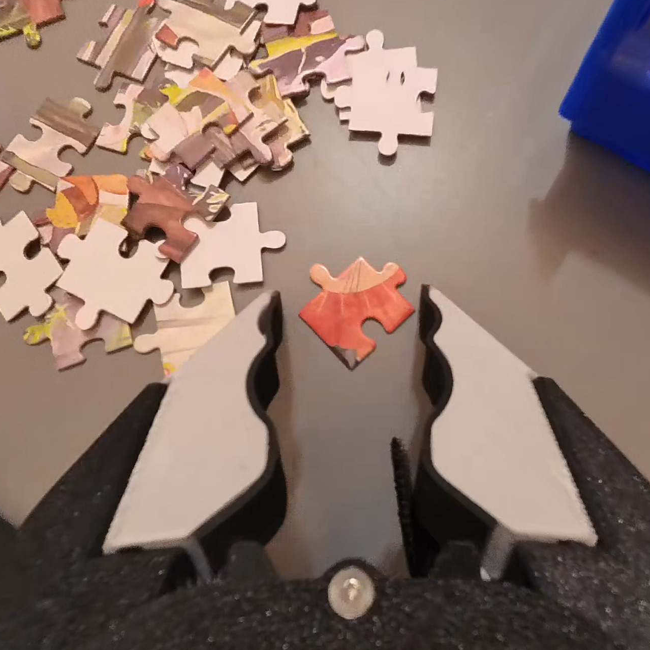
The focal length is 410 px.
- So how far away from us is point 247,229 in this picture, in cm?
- Around 16.7 cm.
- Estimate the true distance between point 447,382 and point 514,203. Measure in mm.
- Approximately 102 mm.
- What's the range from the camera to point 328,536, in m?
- Looks like 0.144 m.
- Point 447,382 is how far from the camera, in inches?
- It's about 3.6 in away.
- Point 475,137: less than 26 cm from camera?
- yes
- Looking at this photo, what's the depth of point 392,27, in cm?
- Maybe 17.9 cm.
